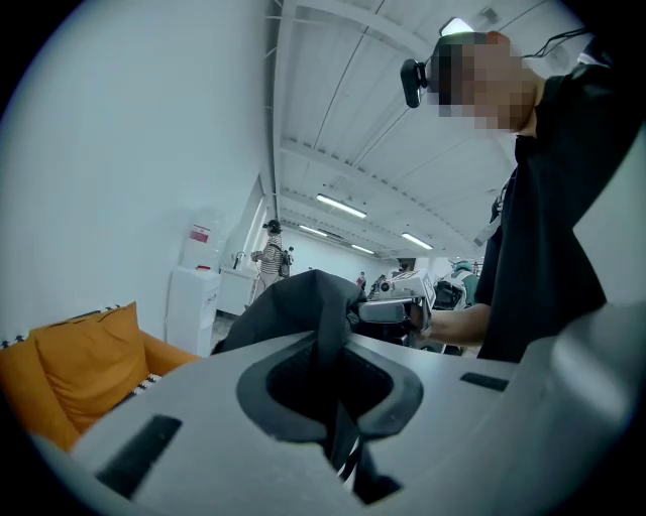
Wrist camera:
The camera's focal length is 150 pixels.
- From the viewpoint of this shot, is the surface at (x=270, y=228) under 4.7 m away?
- Yes.
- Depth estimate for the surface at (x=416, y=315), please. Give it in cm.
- The surface at (x=416, y=315) sits about 20.3 cm away.
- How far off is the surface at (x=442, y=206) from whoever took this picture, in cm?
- 229.0 cm, roughly.
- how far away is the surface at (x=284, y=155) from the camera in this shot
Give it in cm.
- The surface at (x=284, y=155) sits about 230.4 cm away.
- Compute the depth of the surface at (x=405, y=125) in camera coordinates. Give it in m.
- The camera is 1.191 m from the surface at (x=405, y=125).
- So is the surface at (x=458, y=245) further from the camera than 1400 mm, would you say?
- Yes.
